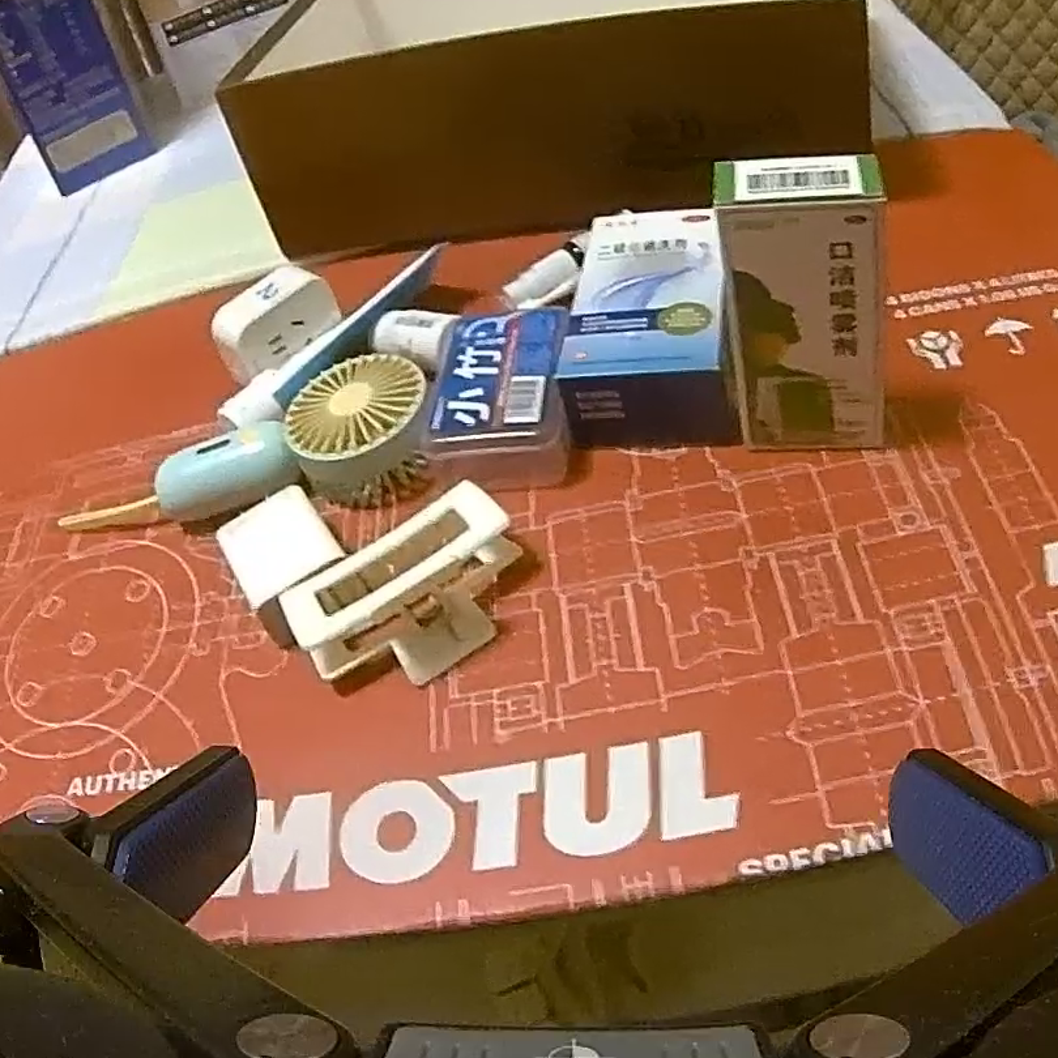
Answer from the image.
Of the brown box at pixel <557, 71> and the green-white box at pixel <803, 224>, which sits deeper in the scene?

brown box

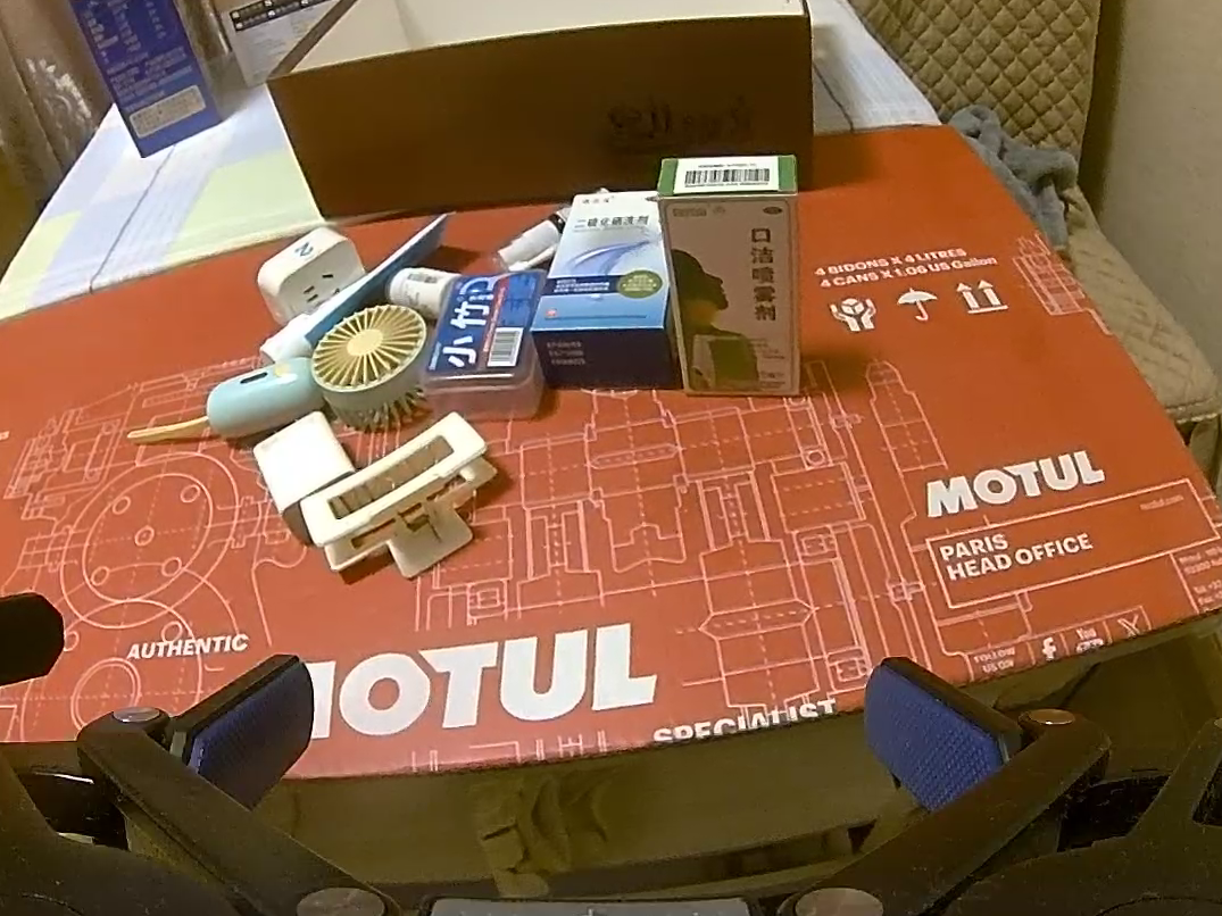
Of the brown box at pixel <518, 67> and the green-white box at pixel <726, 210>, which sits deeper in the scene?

brown box

